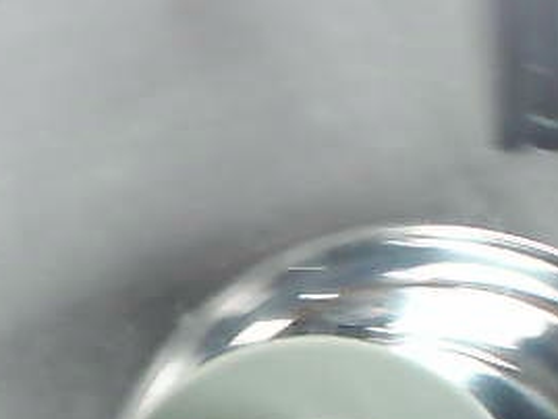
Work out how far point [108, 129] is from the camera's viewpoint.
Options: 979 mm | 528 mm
528 mm
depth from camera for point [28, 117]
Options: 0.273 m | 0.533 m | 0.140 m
0.533 m
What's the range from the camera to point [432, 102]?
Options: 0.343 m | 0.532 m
0.532 m
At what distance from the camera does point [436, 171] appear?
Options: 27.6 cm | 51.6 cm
51.6 cm
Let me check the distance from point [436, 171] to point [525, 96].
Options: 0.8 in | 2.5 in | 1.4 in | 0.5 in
2.5 in
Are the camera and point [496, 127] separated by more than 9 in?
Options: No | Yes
Yes
